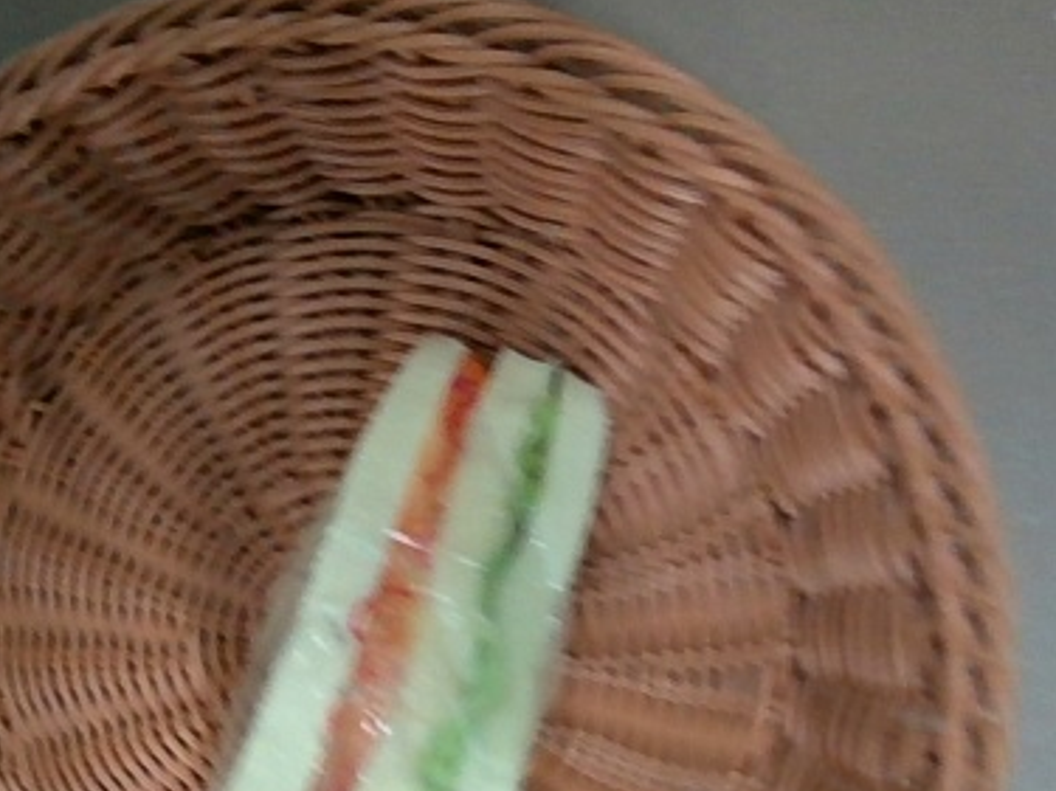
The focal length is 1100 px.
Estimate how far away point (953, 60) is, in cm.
25.1
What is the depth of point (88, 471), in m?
0.287
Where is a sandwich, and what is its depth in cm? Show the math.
Position in the image: (406, 707)
Edge pixels: (265, 665), (532, 756)
Size in pixels = sqrt((532 - 265)^2 + (756 - 665)^2) = 282 px
Physical size: about 5.7 cm
Distance = focal length * physical size / size in pixels = 1100 * 5.7 / 282 = 22.2 cm
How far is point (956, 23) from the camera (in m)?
0.249
